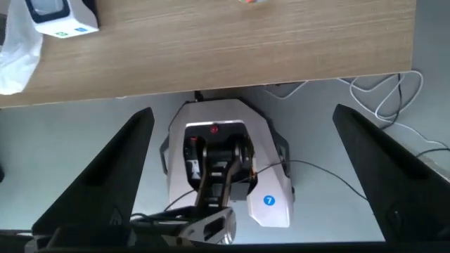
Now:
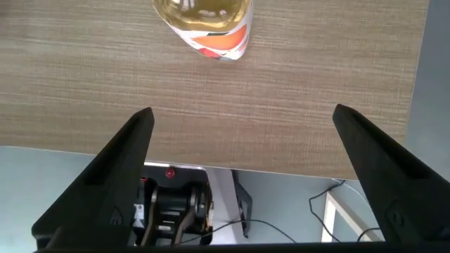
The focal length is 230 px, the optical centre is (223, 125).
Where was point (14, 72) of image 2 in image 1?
[120, 45]
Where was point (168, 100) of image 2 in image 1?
[224, 41]
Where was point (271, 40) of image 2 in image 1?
out of view
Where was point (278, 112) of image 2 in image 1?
[306, 33]
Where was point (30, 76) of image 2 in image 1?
[130, 46]
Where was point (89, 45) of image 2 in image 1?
[164, 15]
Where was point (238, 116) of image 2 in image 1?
[275, 42]
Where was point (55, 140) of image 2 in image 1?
[152, 86]
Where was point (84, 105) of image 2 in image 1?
[167, 58]
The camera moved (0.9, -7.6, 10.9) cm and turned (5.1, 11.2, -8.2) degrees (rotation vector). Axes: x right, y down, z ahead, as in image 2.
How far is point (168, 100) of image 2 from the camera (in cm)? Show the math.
Same point in image 1: (224, 41)
Lens distortion: small
Without the rotation = (224, 41) rotated by (-5.1, -11.2, 8.2) degrees = (190, 60)
Disparity in y = 60 − 100 = -40 px
Pixels from centre = 60 − 125 = -65 px
Depth = (focal length × move down − pixels from centre × move ahead) ÷ disparity = (230 × (-7.6) − (-65) × 10.9) ÷ (-40) = (-1748 − (-708.5)) ÷ (-40) = -1039.5 ÷ (-40) = 26.0 cm
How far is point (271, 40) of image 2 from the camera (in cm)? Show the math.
Same point in image 1: out of view, so can't triangulate
Depth ≈ 24.5 cm
